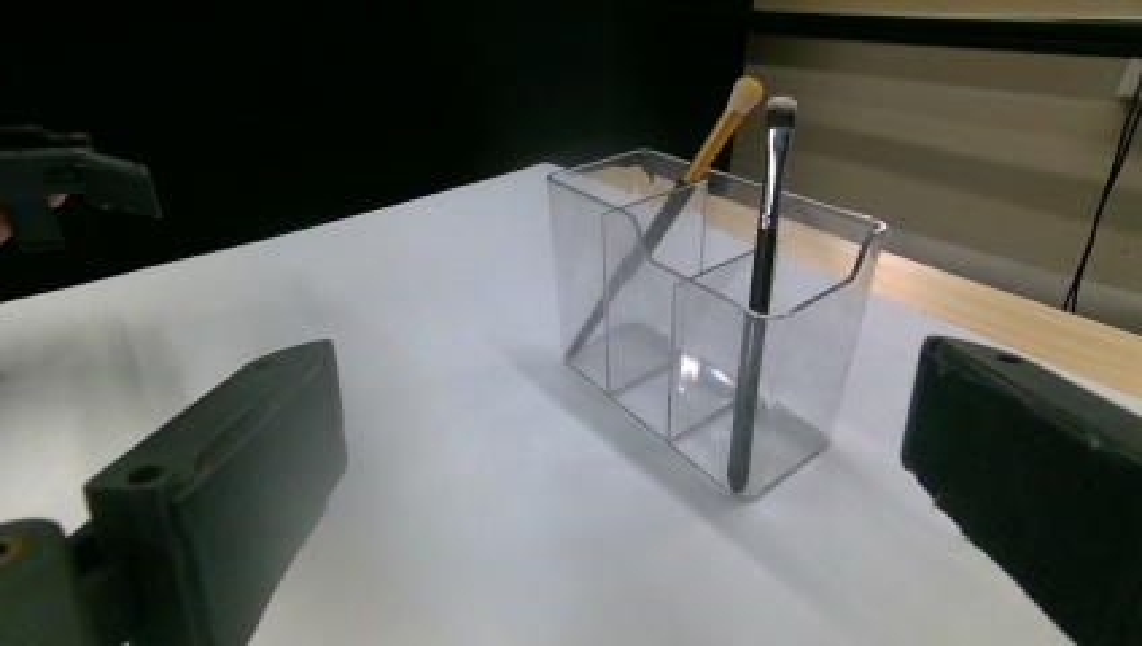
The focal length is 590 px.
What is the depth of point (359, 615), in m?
0.196
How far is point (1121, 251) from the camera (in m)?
1.109
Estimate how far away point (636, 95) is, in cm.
114.7
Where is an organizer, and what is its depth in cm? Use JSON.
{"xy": [728, 375], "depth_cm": 20.3}
